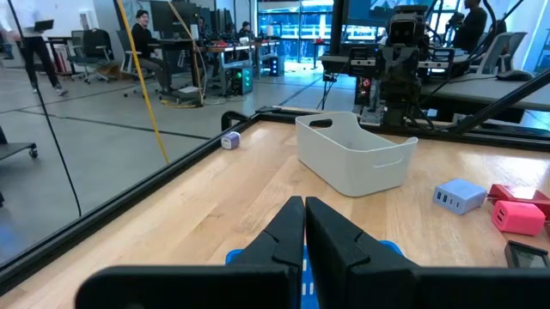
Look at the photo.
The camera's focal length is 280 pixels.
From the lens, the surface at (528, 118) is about 78.1 cm away.
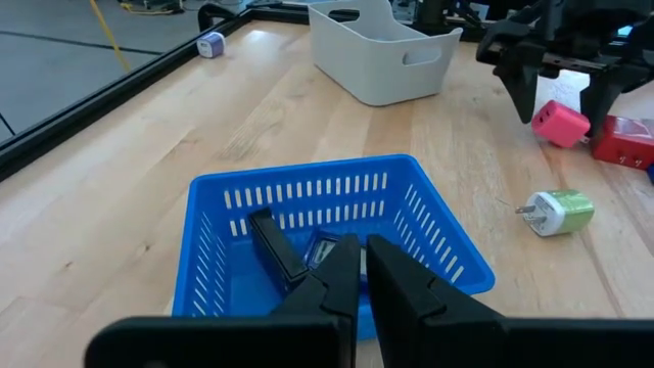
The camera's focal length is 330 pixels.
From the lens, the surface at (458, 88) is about 47.1 cm away.
